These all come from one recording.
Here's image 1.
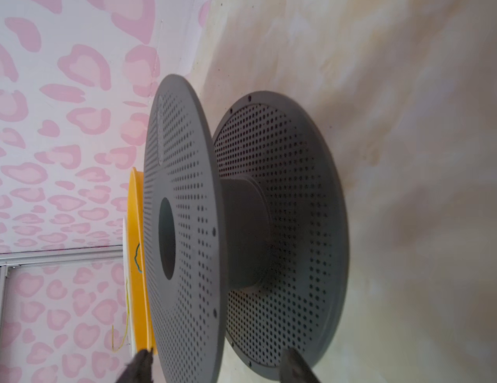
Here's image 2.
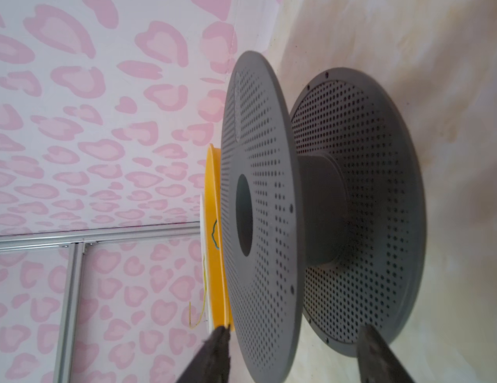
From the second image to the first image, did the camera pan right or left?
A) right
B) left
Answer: A
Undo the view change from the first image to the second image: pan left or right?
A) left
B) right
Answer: B
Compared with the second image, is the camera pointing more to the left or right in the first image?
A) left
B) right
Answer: B
